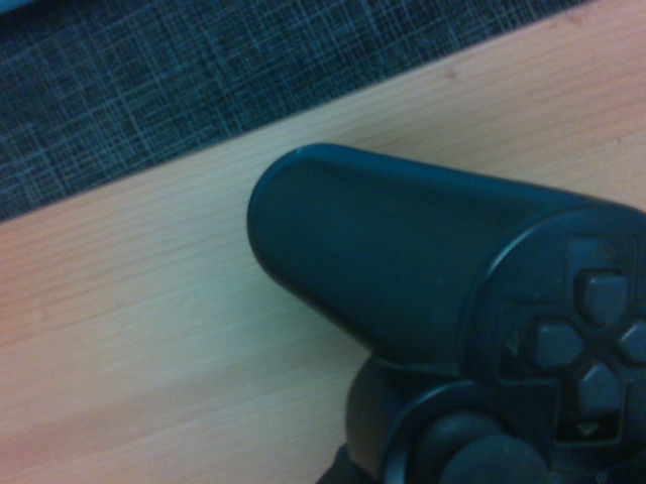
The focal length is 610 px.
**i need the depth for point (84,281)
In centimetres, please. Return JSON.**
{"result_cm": 17.1}

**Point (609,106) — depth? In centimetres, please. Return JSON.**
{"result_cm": 15.8}

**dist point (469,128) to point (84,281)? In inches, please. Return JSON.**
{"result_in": 4.5}

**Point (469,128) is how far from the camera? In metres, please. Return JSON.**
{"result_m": 0.161}

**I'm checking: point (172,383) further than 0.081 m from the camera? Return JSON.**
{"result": true}

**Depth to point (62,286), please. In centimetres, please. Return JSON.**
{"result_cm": 17.2}

